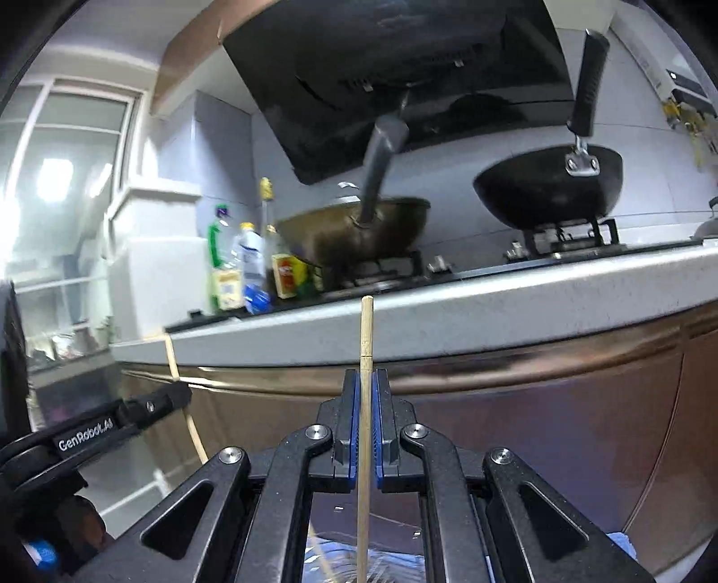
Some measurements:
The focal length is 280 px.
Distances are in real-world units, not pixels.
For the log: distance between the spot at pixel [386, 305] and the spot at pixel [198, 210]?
roughly 74.0 cm
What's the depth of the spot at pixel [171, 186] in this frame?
roughly 49.4 cm
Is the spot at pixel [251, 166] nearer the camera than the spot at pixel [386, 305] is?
nope
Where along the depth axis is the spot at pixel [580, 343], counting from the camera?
roughly 15.9 cm
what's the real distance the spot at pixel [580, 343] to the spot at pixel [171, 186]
roughly 77.3 cm
